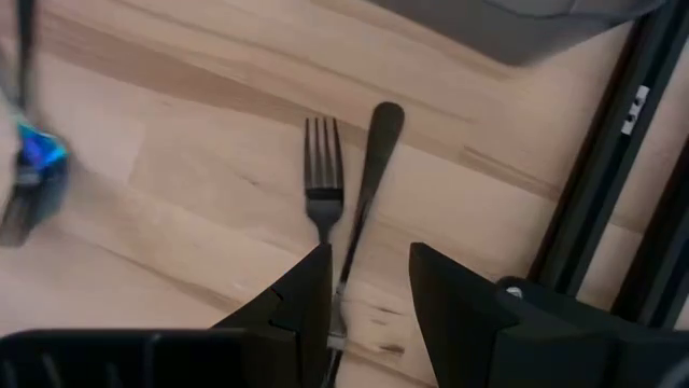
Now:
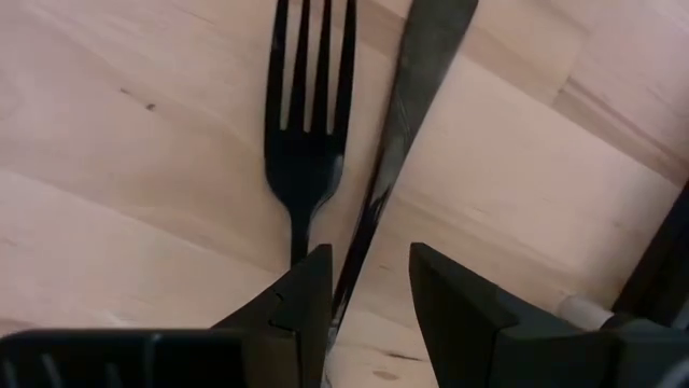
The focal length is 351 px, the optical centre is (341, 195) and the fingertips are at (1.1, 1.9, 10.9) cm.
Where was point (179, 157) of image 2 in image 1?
[267, 205]
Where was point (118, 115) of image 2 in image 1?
[240, 188]
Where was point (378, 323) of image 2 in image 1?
[369, 288]
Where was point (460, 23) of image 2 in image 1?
[395, 129]
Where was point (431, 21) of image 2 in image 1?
[381, 130]
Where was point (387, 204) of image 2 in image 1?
[367, 222]
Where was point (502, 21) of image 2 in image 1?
[420, 123]
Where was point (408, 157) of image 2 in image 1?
[375, 197]
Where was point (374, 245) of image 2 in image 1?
[362, 244]
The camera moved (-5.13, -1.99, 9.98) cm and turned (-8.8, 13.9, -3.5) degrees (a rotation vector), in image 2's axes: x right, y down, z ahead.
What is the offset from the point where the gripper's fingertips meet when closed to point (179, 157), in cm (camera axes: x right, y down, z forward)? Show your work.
In image 1: (267, 205)
Lens distortion: small
Corrected for the turn = (267, 205) rotated by (8.8, -13.9, 3.5) degrees = (171, 141)
Disparity in y = 141 − 157 = -16 px
Pixels from centre = 141 − 195 = -54 px
Depth = (focal length × move down − pixels from centre × move ahead) ÷ disparity = (351 × (-1.99) − (-54) × 9.98) ÷ (-16) = (-698.49 − (-538.92)) ÷ (-16) = -159.57 ÷ (-16) = 10.0 cm
Right of the camera = (x − centre x) × depth ÷ focal length = (179 − 341) × 10.0 ÷ 351 = -4.6 cm
Down from the camera = (y − centre y) × depth ÷ focal length = (157 − 195) × 10.0 ÷ 351 = -1.1 cm
Offset = (right, down, depth) − fingertips = (-4.6, -1.1, 10.0) − (1.1, 1.9, 10.9) = (-5.7, -3.0, -0.9) cm
Is that point where the fingertips would close? no
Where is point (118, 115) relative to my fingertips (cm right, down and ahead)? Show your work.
In image 1: (240, 188)
Lens distortion: small, but the point shifts too little to triangulate reliably
Depth by eye ≈ 10.1 cm
Right of the camera = (x − centre x) × depth ÷ focal length = (118 − 341) × 10.1 ÷ 351 = -6.4 cm
Down from the camera = (y − centre y) × depth ÷ focal length = (115 − 195) × 10.1 ÷ 351 = -2.3 cm
Offset = (right, down, depth) − fingertips = (-6.4, -2.3, 10.1) − (1.1, 1.9, 10.9) = (-7.5, -4.2, -0.8) cm
Is that point where the fingertips would close? no
